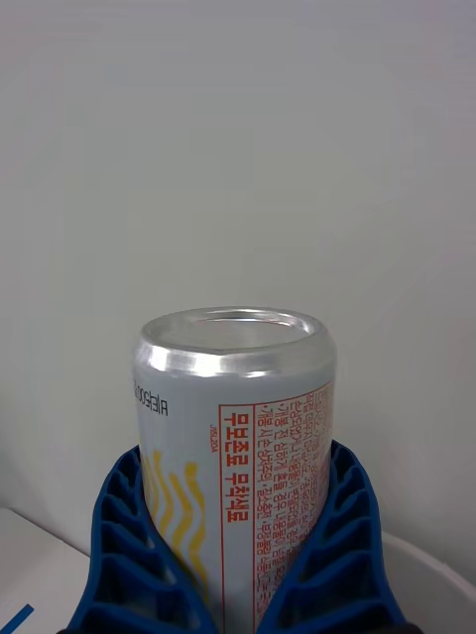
Of the point at column 180, row 214 and the point at column 431, row 374, nearest the camera position is the point at column 431, row 374.
From the lens, the point at column 382, row 76 is about 15.9 cm away.
In this photo, of the point at column 65, row 86 and the point at column 449, row 44, the one closer to the camera is the point at column 449, row 44.
The scene depth at the point at column 346, row 219 is 18.3 cm.
Relative to the camera, the point at column 433, row 264 sits at a depth of 17.1 cm.
The direct distance between the point at column 382, row 76 and the point at column 431, row 374 works out to 13.5 cm.
